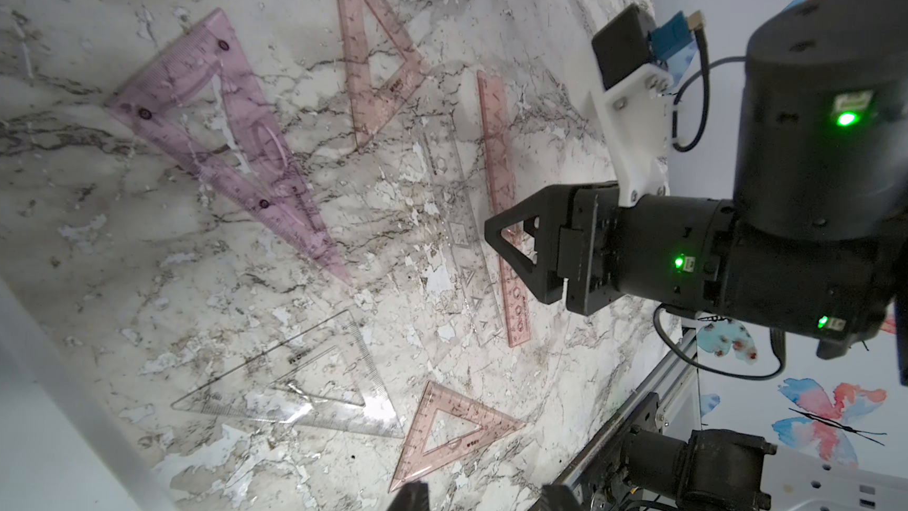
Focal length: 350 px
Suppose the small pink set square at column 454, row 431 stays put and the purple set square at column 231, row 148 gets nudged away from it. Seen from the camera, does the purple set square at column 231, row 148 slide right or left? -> Left
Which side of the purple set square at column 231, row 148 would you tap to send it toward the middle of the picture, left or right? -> Left
